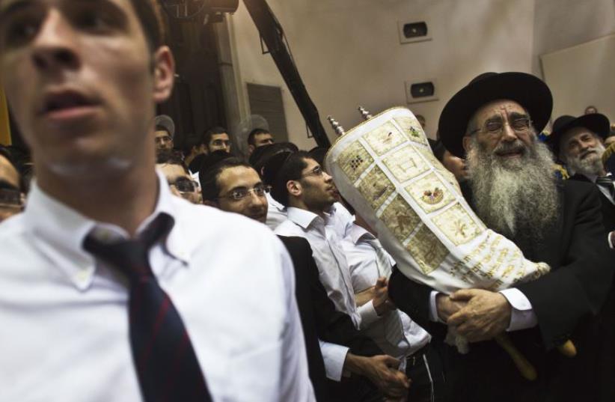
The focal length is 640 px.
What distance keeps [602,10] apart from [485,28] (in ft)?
5.42

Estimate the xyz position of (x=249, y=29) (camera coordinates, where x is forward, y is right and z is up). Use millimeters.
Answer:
(8891, -808, 2387)

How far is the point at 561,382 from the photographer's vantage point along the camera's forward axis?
2.09m

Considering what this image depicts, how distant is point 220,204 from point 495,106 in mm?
1299

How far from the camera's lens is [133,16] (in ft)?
3.40

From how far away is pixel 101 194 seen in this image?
998 millimetres

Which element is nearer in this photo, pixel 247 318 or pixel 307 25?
pixel 247 318

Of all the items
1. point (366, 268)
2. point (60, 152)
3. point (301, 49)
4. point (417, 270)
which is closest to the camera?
point (60, 152)

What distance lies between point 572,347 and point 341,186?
891 mm

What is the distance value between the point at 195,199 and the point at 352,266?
93 cm

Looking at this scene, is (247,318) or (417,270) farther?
(417,270)

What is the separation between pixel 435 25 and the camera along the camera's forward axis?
32.4ft

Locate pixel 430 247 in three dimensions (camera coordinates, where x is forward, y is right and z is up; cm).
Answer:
(193, 37, -14)

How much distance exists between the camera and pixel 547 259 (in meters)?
2.13

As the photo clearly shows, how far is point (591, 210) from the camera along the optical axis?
2.22 meters

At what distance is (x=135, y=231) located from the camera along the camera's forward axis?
1.04 m

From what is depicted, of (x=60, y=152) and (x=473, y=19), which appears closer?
(x=60, y=152)

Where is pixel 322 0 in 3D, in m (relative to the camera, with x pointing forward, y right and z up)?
(9.57, 0.22, 3.01)

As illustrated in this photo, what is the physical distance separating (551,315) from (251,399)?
3.93ft

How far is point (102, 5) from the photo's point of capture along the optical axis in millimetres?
971

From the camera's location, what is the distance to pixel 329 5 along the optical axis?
961 cm

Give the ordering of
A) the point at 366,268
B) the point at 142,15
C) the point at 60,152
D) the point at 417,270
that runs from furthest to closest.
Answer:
the point at 366,268
the point at 417,270
the point at 142,15
the point at 60,152

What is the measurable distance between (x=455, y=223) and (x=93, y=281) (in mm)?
1224
